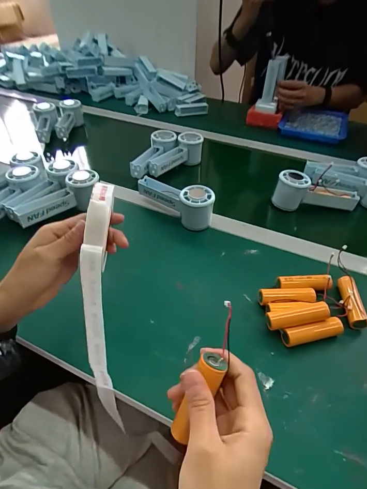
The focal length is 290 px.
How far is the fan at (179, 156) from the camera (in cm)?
64.8
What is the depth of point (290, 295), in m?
0.386
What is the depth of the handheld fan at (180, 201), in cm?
52.7
